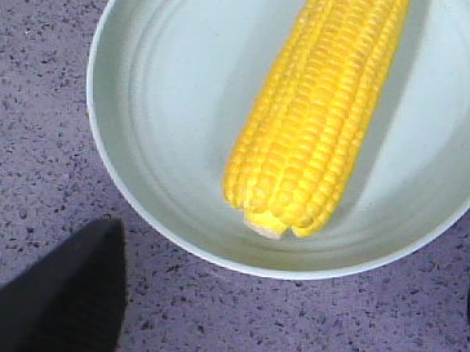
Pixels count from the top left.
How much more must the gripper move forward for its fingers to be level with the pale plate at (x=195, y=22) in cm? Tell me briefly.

21.7 cm in the pointing direction.

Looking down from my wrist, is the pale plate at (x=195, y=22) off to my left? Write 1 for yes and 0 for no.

1

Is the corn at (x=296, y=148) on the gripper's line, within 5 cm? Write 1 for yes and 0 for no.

1

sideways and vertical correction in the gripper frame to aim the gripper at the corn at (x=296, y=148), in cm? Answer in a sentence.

It's 0.1 cm left and 3.6 cm down in the gripper's frame.

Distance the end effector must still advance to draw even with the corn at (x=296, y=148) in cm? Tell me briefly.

About 13.0 cm along the axis.

